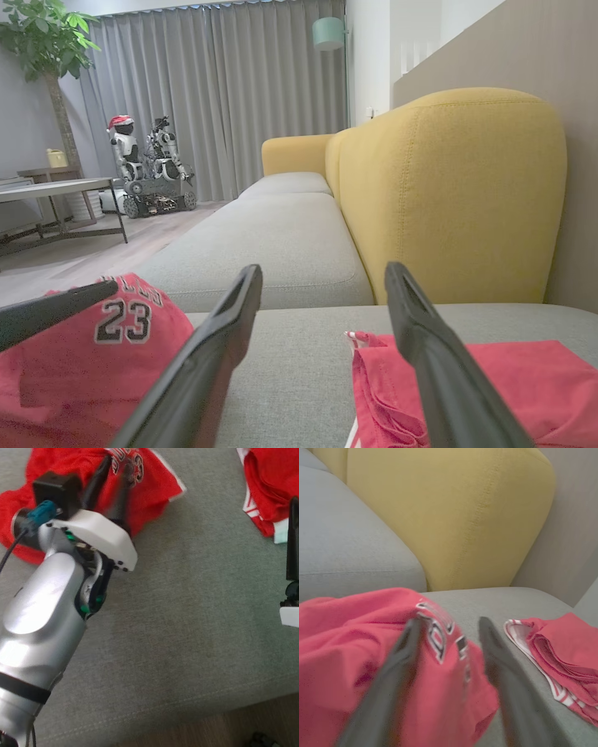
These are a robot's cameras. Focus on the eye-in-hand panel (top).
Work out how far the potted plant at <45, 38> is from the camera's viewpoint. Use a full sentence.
The potted plant at <45, 38> lies at roughly 277.3 cm from the camera.
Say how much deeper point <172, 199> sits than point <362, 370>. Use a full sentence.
Compared with point <362, 370>, point <172, 199> is farther from the lens by 307.3 cm.
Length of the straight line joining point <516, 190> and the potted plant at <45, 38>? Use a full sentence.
In the real scene, point <516, 190> and the potted plant at <45, 38> are separated by 373.2 cm, point to point.
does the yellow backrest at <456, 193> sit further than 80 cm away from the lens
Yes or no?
No.
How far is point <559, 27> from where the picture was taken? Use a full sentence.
Point <559, 27> has a depth from the camera of 52.2 cm.
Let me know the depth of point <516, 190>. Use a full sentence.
From where the picture was taken, point <516, 190> is about 47.6 cm away.
